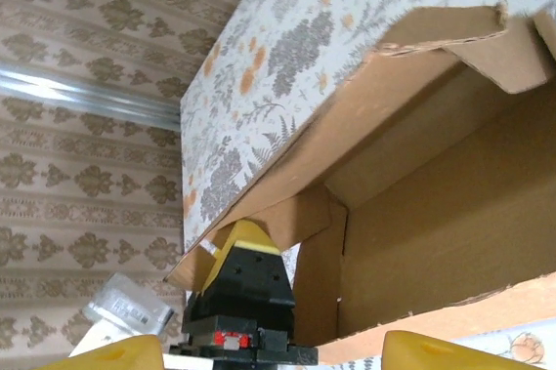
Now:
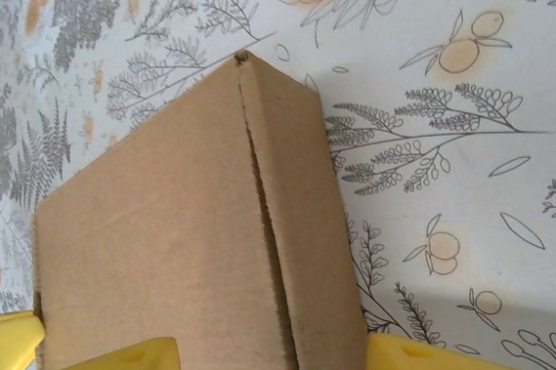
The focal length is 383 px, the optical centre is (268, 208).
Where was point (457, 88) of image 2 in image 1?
out of view
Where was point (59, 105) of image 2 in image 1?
[284, 118]
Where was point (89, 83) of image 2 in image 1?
[313, 87]
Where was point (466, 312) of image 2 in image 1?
out of view
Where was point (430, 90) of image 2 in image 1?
out of view
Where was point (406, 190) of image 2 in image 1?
out of view
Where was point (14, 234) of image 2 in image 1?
hidden
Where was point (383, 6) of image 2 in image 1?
out of view
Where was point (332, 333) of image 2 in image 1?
out of view
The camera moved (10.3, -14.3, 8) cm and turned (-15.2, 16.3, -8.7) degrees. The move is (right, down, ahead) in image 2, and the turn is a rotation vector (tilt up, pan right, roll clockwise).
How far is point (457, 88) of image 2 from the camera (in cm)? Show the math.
Same point in image 1: out of view, so can't triangulate
Depth by eye ~ 11.9 cm
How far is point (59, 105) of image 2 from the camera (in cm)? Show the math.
Same point in image 1: (284, 118)
Lens distortion: small
Corrected for the turn = (284, 118) rotated by (15.2, -16.3, 8.7) degrees = (193, -8)
Parallax in x = 193 - 59 = 134 px
Pixels from centre = 193 - 268 = -75 px
Depth = (focal length * move right - pixels from centre * move ahead) / parallax = (383 * 10.3 - (-75) * 8) / 134 = (3944.9 - (-600)) / 134 = 4544.9 / 134 = 33.9 cm
